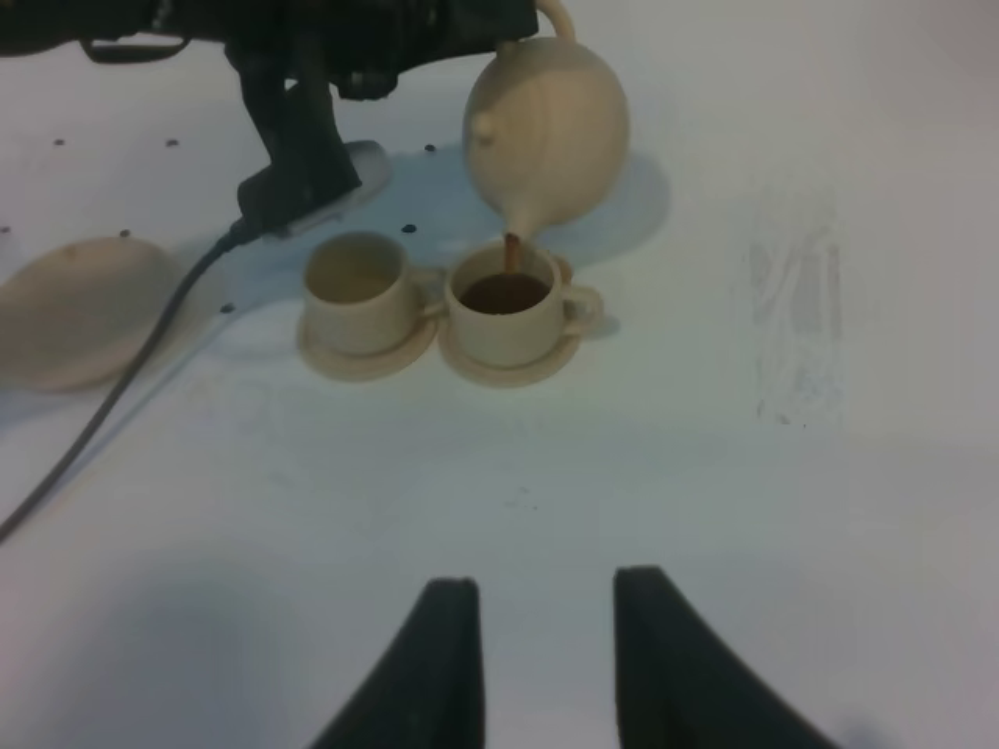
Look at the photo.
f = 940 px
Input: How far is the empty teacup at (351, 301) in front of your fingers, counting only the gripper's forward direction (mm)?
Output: 317 mm.
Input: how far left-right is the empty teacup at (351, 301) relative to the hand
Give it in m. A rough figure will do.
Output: 0.07 m left.
